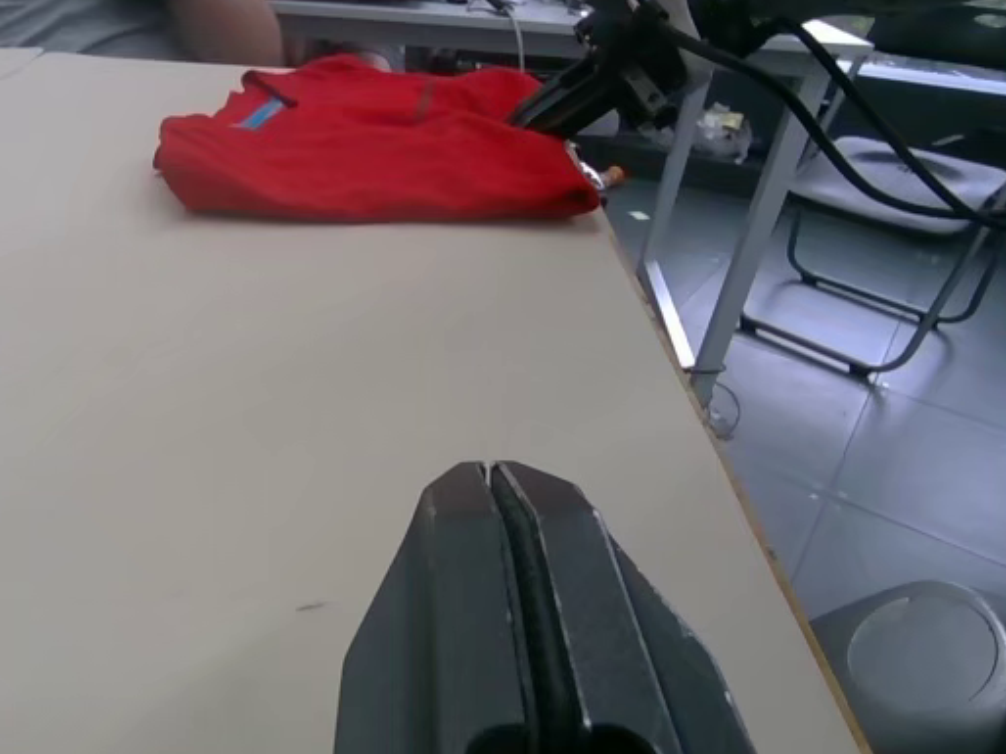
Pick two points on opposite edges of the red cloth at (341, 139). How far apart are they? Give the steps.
Real span: about 19.7 cm
Opposite edges: (161, 139), (558, 139)
Span in pixels = 558 - 161 = 397 px
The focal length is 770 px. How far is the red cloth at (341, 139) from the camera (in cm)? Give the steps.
Depth = focal length * real span / span in pixels = 770 * 19.7 / 397 = 38.2 cm
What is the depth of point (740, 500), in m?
0.211
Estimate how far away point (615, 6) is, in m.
0.383
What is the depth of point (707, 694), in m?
0.062
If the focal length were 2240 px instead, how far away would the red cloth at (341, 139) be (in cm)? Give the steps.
Depth = focal length * real span / span in pixels = 2240 * 19.7 / 397 = 111.2 cm
